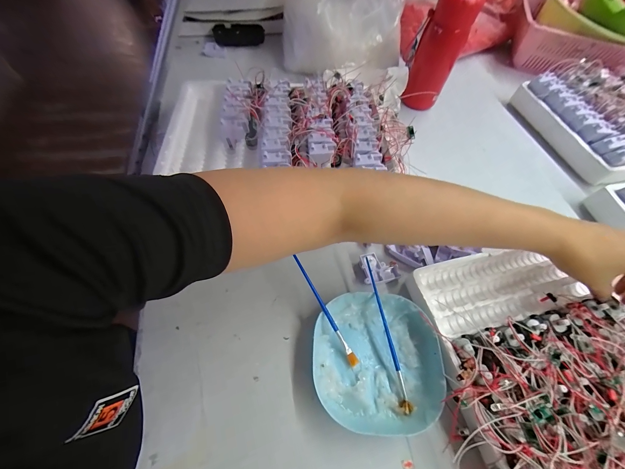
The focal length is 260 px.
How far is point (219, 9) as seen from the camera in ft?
1.89

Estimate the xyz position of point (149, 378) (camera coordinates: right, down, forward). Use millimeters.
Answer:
(-165, 147, 267)

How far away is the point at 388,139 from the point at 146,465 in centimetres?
47.9

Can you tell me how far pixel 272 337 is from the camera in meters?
0.30

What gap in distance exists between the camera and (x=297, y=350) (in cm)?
29.1

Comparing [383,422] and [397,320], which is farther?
[397,320]

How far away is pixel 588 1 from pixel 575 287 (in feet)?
2.09

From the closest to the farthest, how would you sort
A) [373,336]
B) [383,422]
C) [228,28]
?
[383,422], [373,336], [228,28]

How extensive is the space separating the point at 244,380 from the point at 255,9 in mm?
744

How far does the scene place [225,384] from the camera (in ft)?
0.90

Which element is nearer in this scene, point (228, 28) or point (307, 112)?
point (307, 112)

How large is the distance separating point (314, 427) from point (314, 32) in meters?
0.63

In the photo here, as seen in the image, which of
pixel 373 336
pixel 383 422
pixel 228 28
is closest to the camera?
pixel 383 422

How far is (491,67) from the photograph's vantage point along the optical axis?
2.098ft

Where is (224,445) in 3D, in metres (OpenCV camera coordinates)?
(-0.084, 0.200, 0.248)

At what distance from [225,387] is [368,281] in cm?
19.5

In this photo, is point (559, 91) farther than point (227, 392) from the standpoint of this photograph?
Yes

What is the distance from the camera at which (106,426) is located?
0.620 feet

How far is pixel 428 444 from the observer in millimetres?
257

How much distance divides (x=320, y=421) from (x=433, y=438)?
112 millimetres

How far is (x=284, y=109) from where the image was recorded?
0.41 meters

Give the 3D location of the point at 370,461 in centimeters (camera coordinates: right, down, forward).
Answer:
(5.5, 21.5, 24.8)

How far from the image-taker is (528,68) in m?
0.64
